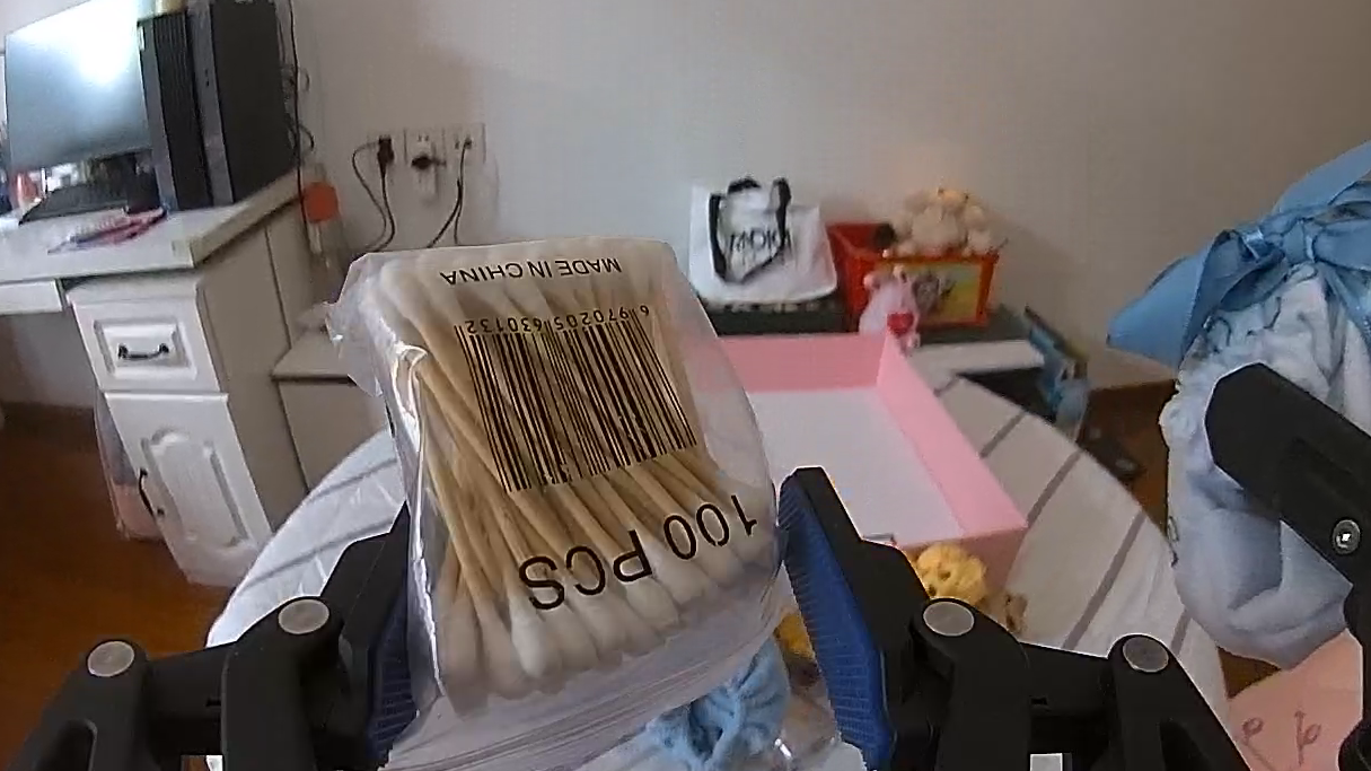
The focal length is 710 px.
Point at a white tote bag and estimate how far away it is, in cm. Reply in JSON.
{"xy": [753, 243], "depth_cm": 131.5}
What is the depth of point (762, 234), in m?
1.31
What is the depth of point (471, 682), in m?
0.08
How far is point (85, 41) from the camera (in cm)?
116.3
